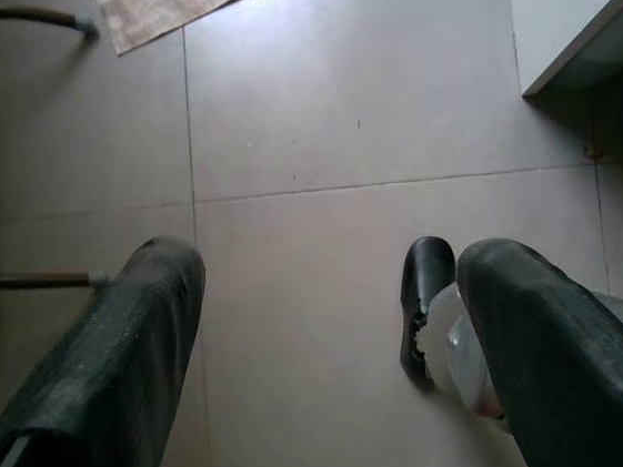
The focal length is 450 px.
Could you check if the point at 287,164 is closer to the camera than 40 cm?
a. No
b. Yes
a
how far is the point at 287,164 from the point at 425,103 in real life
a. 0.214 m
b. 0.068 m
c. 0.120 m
a
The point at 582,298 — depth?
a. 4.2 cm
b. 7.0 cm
b
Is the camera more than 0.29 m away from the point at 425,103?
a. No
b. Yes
b
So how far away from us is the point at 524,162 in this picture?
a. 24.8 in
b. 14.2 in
a
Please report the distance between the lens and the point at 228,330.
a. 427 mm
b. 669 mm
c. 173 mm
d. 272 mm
b
